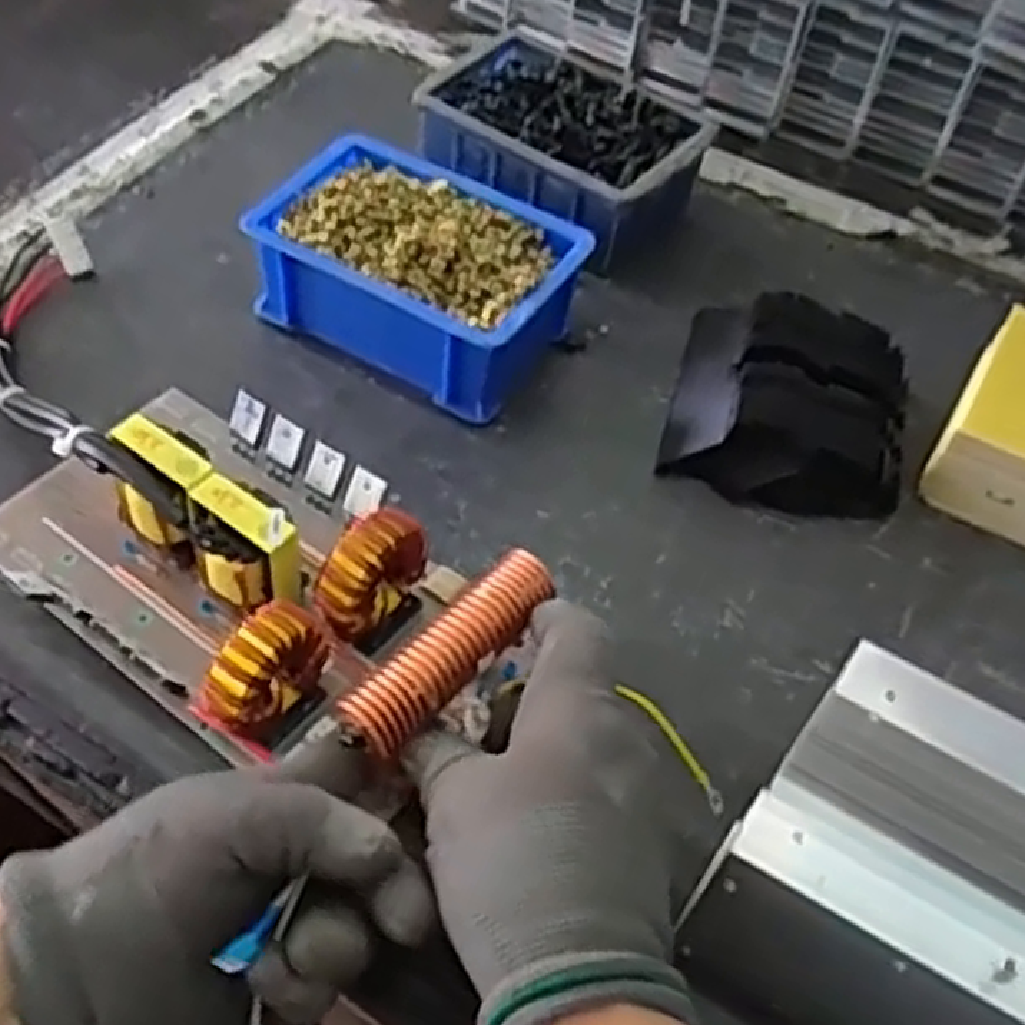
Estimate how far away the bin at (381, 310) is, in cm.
57.3
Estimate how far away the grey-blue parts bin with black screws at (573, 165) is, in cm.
64.0
